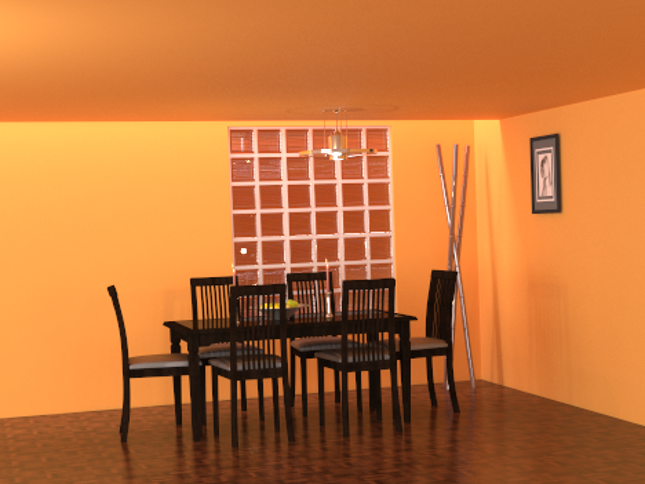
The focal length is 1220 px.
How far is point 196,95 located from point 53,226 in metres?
2.00

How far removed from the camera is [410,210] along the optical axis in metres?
8.06

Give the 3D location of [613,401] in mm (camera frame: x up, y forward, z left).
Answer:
(-859, 6461, -1565)

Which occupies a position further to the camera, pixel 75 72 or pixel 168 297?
pixel 168 297

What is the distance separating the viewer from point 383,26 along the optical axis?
3.90 metres

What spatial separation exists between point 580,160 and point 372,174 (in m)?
1.69

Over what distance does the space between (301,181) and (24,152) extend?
5.59 feet

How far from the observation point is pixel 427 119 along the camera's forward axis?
757 centimetres

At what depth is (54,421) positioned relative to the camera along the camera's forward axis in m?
7.17

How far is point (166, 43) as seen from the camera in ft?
13.6

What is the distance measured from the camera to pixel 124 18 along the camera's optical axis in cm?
364

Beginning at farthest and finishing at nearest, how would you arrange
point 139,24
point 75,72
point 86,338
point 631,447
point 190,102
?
point 86,338
point 190,102
point 631,447
point 75,72
point 139,24

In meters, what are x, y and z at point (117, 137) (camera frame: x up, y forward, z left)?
(0.63, 7.54, 1.24)

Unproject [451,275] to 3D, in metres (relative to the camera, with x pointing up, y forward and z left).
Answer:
(-0.19, 6.88, -0.73)

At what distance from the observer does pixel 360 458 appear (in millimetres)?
5643

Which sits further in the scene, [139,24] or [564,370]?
[564,370]

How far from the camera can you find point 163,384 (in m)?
7.63

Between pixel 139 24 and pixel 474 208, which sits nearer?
pixel 139 24

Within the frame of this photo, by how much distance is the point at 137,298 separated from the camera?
7.58 m

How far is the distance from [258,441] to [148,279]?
5.81 ft

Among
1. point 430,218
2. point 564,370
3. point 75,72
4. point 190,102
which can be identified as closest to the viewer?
point 75,72

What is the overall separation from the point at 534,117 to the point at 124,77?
9.96 feet

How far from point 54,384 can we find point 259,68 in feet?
10.8
